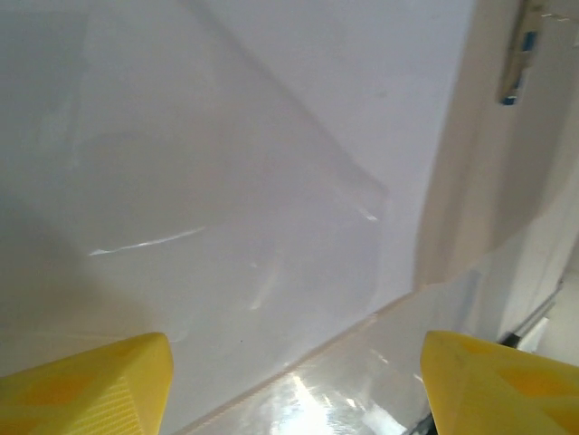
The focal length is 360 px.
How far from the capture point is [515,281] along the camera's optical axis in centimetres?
35.3

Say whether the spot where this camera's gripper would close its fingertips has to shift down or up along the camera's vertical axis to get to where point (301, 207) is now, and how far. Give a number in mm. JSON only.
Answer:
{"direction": "up", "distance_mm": 38}

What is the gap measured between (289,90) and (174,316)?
7.1 centimetres

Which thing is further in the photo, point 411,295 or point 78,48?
point 411,295

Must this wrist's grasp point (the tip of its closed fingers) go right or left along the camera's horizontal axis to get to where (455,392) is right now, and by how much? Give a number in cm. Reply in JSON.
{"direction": "right", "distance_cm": 3.4}

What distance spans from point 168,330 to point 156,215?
0.116ft

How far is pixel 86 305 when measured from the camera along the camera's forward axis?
8.3cm

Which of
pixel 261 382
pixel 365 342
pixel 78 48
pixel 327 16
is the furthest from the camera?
pixel 365 342

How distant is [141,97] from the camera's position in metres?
0.07

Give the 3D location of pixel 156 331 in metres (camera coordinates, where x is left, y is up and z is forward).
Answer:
(0.037, -0.031, 0.098)

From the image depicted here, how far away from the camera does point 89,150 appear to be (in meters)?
0.07

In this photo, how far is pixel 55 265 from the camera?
76 mm

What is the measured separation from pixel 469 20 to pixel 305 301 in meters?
0.13

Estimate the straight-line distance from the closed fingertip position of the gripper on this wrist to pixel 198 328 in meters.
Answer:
0.03

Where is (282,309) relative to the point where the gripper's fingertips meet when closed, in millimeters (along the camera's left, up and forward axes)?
(4, 1, 37)

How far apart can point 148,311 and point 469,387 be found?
0.254 ft

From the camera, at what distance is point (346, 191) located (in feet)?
0.43

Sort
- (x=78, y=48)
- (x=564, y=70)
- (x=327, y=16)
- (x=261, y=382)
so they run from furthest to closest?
(x=564, y=70) > (x=261, y=382) > (x=327, y=16) > (x=78, y=48)

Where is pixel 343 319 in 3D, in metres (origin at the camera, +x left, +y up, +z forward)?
(-0.024, -0.046, 0.160)

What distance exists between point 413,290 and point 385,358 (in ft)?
0.15

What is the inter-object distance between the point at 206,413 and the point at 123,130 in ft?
0.33

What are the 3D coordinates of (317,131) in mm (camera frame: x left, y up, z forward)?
(-8, 27, 111)

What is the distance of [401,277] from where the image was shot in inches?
7.25

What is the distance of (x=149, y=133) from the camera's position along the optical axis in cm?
7.9

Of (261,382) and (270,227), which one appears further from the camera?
(261,382)

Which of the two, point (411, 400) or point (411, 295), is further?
point (411, 400)

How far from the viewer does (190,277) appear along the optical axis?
0.10 metres
